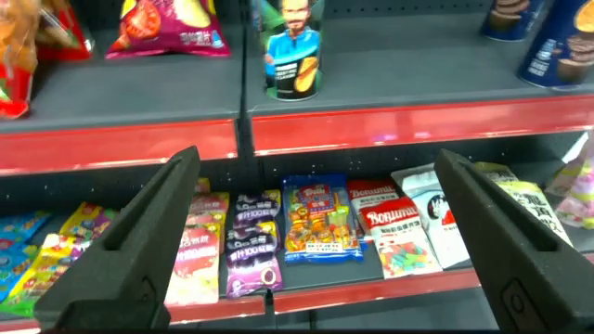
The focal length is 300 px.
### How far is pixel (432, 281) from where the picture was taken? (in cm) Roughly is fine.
63 cm

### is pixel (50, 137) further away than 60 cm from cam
no

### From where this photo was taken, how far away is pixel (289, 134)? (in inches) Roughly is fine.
12 in

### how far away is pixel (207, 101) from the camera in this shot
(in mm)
333 mm

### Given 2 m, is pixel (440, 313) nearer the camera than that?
yes

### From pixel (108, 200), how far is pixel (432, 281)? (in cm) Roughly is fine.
79 cm

